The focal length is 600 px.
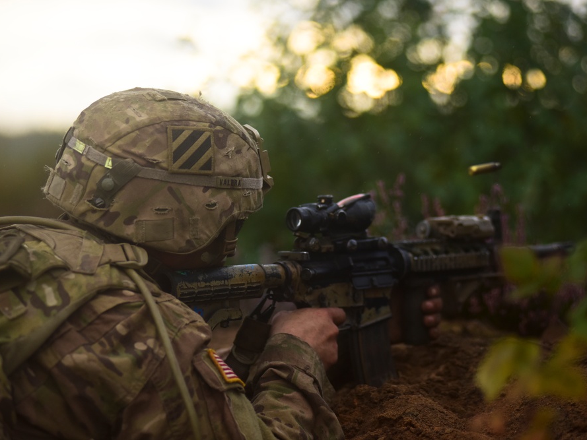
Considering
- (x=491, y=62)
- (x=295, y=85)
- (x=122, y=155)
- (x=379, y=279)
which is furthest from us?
(x=295, y=85)

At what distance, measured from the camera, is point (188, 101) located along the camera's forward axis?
271 centimetres

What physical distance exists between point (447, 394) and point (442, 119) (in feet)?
18.8

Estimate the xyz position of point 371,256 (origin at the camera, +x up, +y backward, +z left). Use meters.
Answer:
(-0.23, -3.78, -0.49)

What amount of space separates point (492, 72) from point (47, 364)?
7.40 meters

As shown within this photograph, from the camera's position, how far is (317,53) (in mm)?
9668

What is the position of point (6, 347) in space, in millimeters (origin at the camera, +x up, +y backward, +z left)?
(-407, -1906, 912)

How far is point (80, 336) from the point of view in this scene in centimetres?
203

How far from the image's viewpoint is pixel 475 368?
369cm

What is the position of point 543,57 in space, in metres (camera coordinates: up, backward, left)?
(2.14, -7.80, -3.28)

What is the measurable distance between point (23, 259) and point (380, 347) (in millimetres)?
2330

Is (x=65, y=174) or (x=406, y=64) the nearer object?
(x=65, y=174)

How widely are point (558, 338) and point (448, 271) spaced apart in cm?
89

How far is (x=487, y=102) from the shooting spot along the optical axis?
779 cm

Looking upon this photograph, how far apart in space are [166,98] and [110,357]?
3.91 feet

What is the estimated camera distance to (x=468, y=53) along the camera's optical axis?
27.6 ft

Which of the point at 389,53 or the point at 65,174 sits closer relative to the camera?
the point at 65,174

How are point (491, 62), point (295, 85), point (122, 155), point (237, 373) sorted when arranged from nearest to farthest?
point (122, 155) < point (237, 373) < point (491, 62) < point (295, 85)

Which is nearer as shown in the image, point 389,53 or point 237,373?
point 237,373

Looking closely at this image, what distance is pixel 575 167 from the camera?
7.35 m

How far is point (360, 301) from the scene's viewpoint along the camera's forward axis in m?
3.66

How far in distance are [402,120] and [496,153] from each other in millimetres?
1542

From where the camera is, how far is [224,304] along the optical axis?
9.98ft
